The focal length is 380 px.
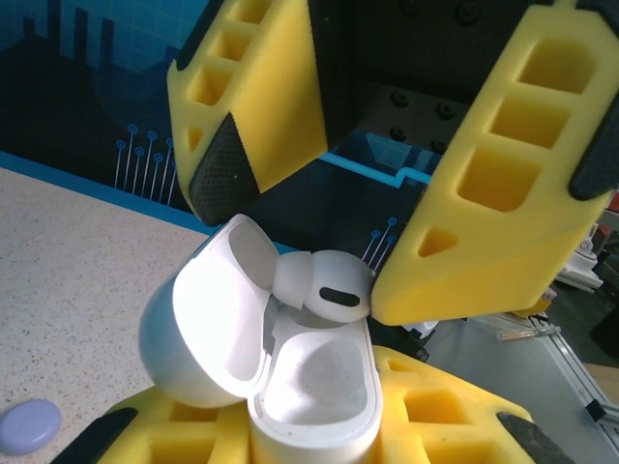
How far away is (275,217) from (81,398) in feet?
1.537

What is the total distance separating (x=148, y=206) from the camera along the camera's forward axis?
0.752 m

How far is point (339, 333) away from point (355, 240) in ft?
2.398

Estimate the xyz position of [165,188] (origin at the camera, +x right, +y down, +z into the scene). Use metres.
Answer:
(-0.291, -0.086, 0.762)

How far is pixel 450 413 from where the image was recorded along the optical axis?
0.068 m

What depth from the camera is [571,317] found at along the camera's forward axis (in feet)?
8.417

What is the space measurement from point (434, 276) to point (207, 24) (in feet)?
0.280

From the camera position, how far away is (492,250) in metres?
0.061

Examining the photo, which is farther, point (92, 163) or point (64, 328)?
point (92, 163)

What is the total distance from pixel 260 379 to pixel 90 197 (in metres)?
0.754

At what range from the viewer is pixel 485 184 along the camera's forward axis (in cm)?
7.1

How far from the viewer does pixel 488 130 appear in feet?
0.222

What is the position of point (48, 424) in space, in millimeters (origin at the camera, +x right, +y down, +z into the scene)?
(-249, 185, 356)

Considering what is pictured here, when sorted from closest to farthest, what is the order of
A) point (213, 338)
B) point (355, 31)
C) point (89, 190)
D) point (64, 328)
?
point (213, 338)
point (355, 31)
point (64, 328)
point (89, 190)

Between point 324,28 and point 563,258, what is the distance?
3.35 inches

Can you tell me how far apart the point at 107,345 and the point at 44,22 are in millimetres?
548

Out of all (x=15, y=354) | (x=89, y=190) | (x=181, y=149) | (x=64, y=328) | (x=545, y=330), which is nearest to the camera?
(x=181, y=149)

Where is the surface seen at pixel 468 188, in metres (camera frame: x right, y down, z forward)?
(0.031, -0.008, 0.073)

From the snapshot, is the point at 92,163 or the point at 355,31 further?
the point at 92,163

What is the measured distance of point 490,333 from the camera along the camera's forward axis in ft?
2.618

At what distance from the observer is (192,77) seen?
0.308ft

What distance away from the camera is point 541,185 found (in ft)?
0.199

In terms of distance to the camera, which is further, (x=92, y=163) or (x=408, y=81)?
(x=92, y=163)
